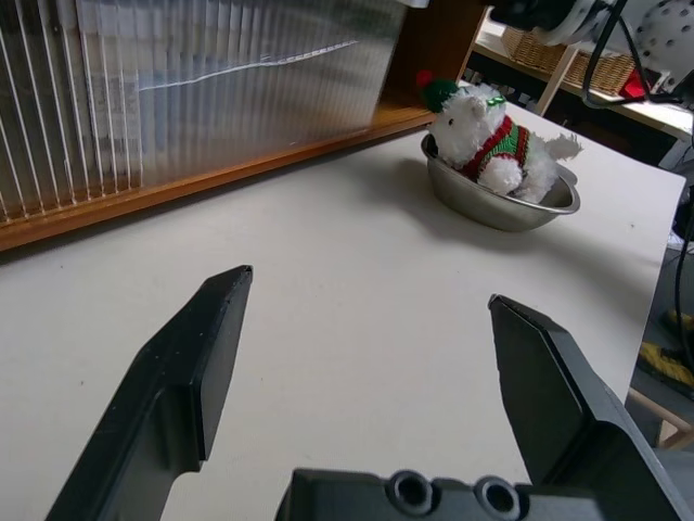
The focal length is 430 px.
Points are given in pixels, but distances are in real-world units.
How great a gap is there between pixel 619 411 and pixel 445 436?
139 millimetres

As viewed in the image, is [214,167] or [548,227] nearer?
[214,167]

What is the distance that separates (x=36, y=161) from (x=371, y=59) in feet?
0.870

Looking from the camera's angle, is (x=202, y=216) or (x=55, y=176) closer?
(x=55, y=176)

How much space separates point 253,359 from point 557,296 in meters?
0.229

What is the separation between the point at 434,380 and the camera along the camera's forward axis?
0.734 ft

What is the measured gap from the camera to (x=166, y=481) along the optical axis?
0.070m

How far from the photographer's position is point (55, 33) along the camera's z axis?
179mm

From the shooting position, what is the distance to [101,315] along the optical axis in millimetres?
196

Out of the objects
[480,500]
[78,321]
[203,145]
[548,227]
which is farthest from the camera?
[548,227]

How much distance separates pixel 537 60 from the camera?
0.986m

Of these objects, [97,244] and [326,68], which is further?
[326,68]

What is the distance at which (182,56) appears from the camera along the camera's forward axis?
22.7cm

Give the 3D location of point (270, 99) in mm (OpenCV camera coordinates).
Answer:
(-53, -112, 292)

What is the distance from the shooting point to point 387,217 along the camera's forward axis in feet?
1.106

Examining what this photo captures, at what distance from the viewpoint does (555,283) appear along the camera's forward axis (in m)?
0.327

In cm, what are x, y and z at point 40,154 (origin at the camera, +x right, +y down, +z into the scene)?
(-14.5, -5.1, 19.9)

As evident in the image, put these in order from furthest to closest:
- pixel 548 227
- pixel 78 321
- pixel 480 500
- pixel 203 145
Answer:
pixel 548 227 → pixel 203 145 → pixel 78 321 → pixel 480 500

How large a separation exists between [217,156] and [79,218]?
9.4 cm

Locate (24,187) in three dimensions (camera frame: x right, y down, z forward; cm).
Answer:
(-15.5, -3.6, 20.2)

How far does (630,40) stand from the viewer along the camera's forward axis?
1.076ft

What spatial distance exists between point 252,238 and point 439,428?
0.156 m

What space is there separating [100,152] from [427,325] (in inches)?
8.01
